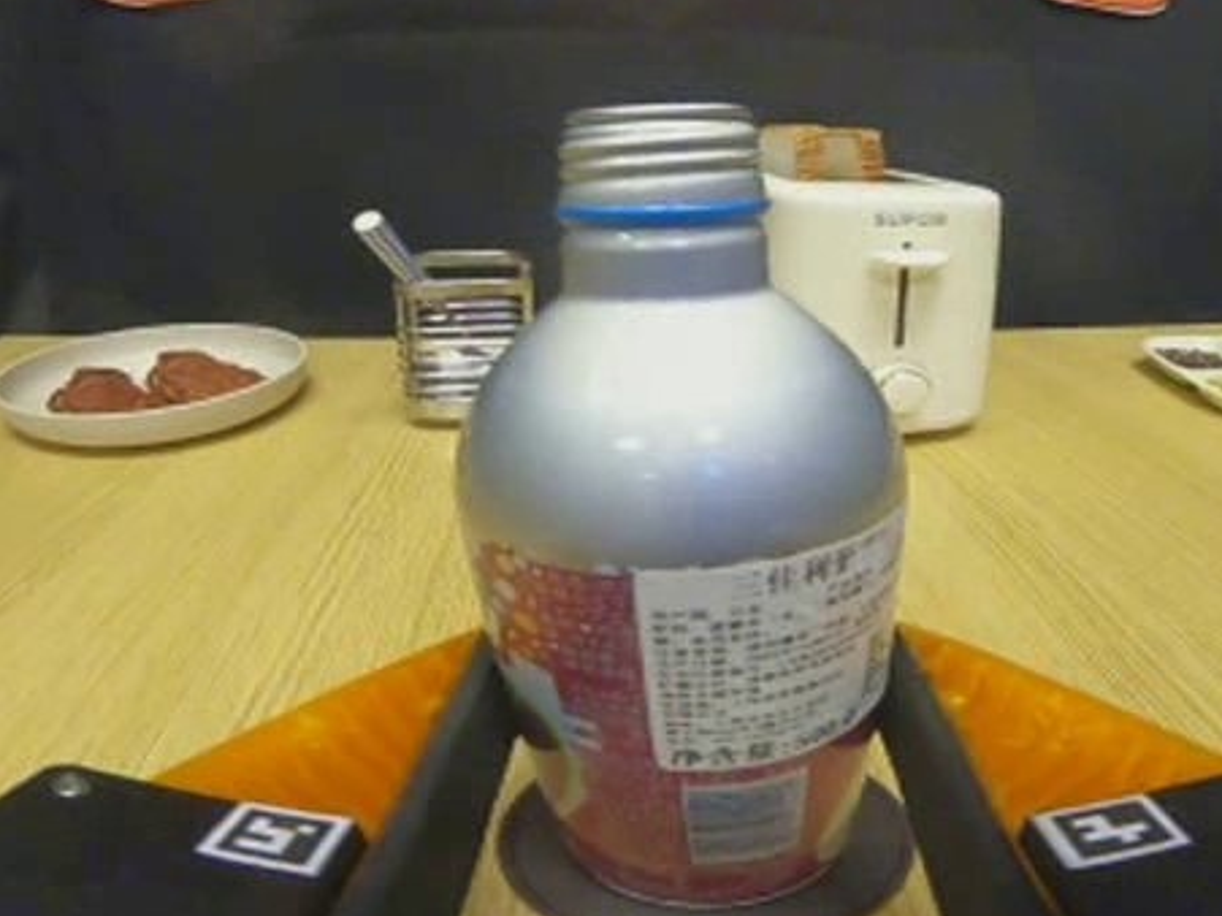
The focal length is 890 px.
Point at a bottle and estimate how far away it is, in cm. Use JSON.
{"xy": [676, 467], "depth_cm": 10.3}
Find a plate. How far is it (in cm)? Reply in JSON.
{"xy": [266, 350], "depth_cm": 58.7}
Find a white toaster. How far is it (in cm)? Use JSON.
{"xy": [879, 242], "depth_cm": 44.6}
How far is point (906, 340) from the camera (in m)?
0.45
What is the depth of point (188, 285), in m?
0.88
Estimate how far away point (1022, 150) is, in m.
0.81
